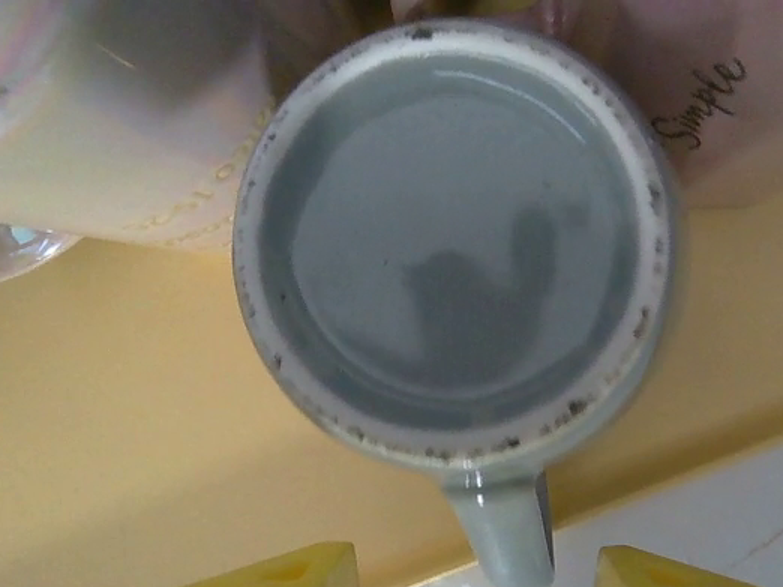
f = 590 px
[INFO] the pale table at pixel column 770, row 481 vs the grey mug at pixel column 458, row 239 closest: The grey mug.
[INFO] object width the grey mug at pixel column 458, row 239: 5.4 cm.
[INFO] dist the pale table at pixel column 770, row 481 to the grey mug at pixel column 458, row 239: 13.9 cm.
